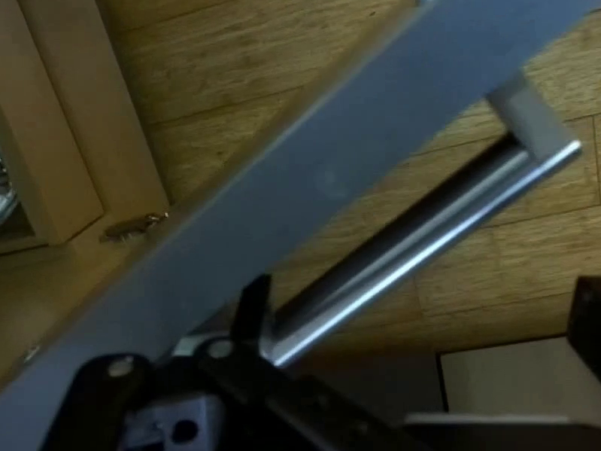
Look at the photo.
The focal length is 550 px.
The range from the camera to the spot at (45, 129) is 69 centimetres.
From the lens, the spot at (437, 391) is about 75 centimetres away.
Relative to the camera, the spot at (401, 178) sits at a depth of 82 centimetres.
